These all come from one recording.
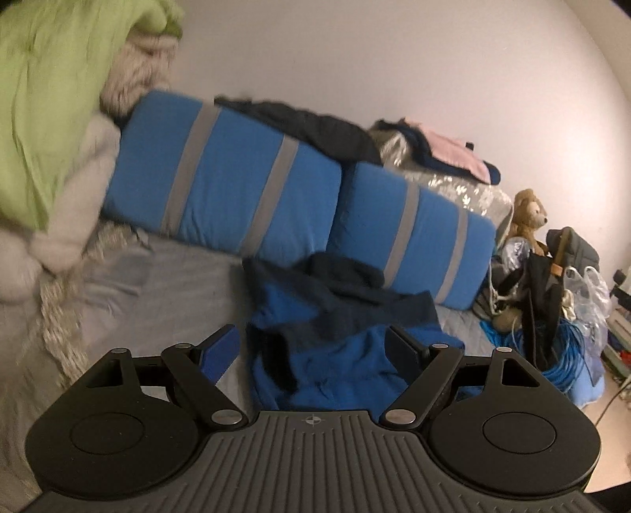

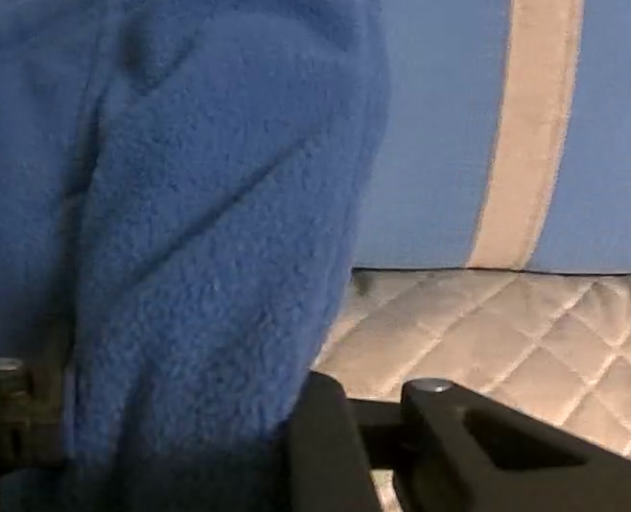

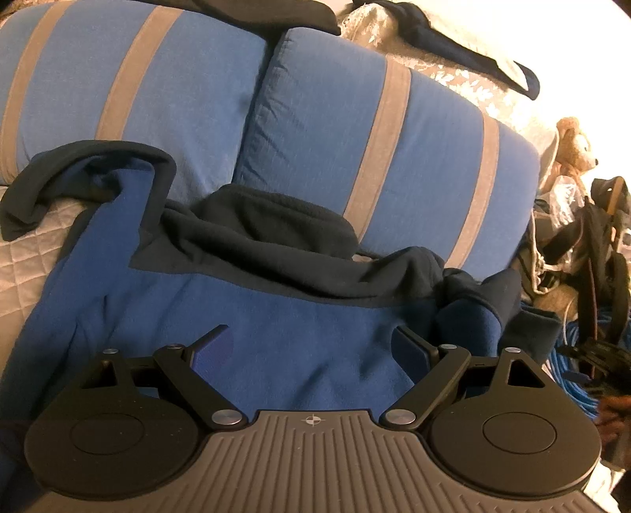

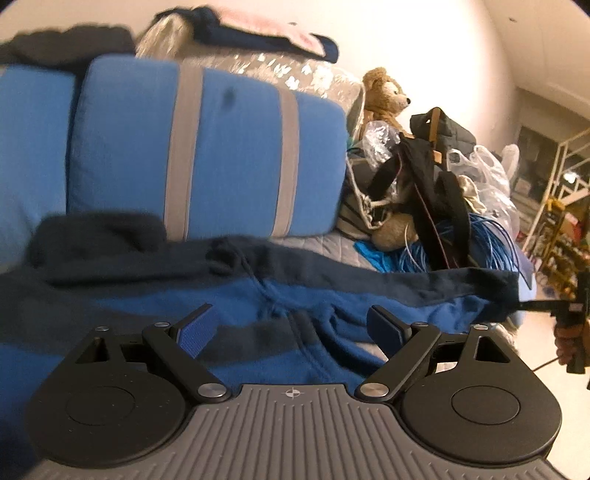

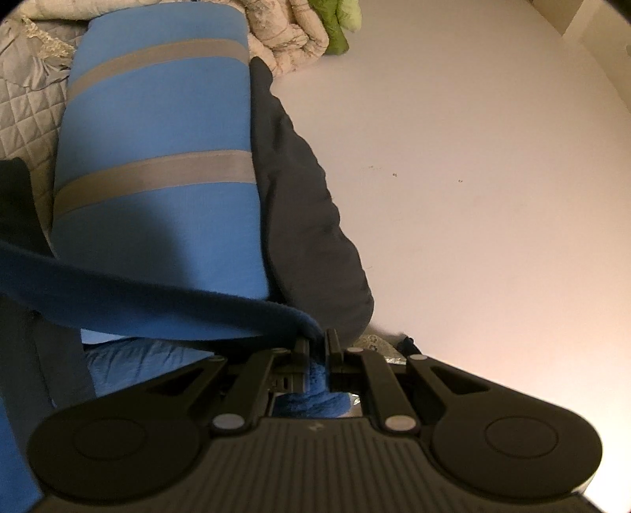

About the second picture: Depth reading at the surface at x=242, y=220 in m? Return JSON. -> {"answer_m": 0.102}
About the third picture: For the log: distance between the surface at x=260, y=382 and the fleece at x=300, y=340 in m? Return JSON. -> {"answer_m": 0.062}
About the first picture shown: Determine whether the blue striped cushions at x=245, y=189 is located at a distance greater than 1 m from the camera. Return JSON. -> {"answer": false}
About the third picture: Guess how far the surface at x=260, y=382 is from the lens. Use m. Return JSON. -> {"answer_m": 0.215}
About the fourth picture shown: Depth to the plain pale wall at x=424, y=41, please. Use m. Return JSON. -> {"answer_m": 0.921}
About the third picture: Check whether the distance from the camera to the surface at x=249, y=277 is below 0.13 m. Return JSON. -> {"answer": false}
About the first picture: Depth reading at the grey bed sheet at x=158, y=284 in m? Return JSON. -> {"answer_m": 0.471}
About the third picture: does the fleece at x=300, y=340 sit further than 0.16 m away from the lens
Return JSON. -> {"answer": true}
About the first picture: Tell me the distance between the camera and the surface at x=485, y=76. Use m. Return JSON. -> {"answer_m": 0.835}
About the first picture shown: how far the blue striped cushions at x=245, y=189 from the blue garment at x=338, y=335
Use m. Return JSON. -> {"answer_m": 0.352}
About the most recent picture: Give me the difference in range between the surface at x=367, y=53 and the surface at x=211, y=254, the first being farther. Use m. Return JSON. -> {"answer_m": 0.349}
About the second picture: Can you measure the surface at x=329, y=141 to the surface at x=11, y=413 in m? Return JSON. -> {"answer_m": 0.061}
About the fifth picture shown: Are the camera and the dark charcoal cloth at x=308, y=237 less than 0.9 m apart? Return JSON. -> {"answer": true}
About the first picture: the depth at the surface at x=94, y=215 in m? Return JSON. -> {"answer_m": 0.419}
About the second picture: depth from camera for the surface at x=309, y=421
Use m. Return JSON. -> {"answer_m": 0.088}
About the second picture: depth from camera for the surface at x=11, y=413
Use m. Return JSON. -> {"answer_m": 0.085}
